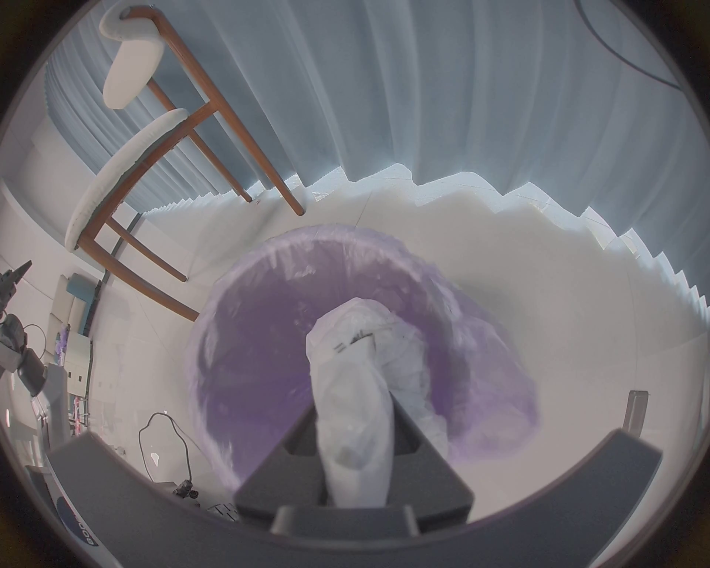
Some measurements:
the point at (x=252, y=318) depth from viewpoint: 20.5 cm.
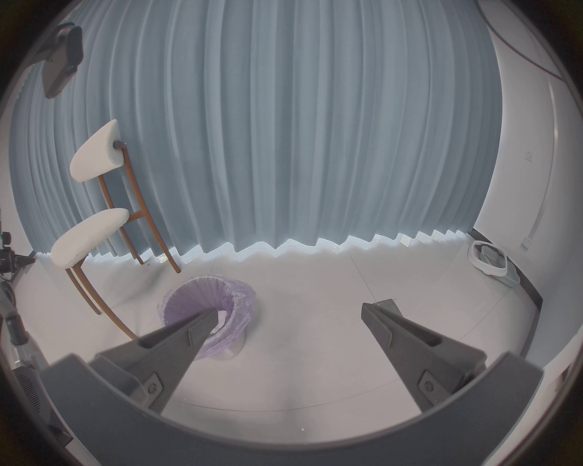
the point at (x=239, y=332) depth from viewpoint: 36.9 cm.
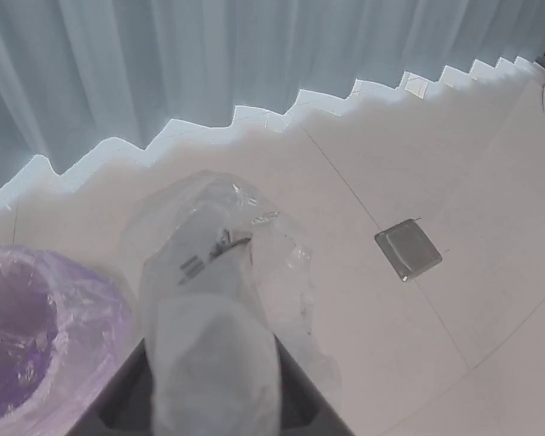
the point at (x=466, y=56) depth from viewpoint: 97.5 cm.
